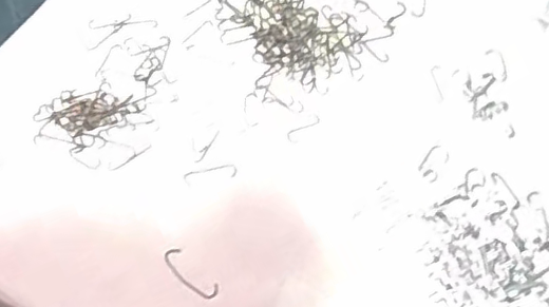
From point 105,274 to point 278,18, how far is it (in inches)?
11.41

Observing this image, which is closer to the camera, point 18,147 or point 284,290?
point 284,290

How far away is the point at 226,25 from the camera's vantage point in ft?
1.976

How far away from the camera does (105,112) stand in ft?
1.775

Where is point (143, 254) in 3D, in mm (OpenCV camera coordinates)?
(-100, 77, 481)

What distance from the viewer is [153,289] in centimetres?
46.8

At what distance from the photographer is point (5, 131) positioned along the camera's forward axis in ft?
1.712

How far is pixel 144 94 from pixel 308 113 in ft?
0.476

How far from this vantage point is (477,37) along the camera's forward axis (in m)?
0.611

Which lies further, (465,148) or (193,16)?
(193,16)

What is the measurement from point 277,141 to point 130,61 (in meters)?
0.153

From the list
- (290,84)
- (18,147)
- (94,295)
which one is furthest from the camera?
(290,84)

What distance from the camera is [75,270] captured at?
0.472 meters

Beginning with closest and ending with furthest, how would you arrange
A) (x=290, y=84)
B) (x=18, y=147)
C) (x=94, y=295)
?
1. (x=94, y=295)
2. (x=18, y=147)
3. (x=290, y=84)

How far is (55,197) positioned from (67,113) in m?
0.079

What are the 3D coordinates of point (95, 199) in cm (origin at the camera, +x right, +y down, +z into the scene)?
(-14.2, 3.7, 50.1)

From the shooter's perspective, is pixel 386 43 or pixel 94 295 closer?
pixel 94 295

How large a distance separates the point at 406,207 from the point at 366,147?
0.063 m

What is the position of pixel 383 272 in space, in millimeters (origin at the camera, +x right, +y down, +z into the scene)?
(82, 90, 483)

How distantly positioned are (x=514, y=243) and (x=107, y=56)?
38.0cm

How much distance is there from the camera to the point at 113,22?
0.591 m

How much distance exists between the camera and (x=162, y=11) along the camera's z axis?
603mm

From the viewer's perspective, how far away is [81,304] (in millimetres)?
460
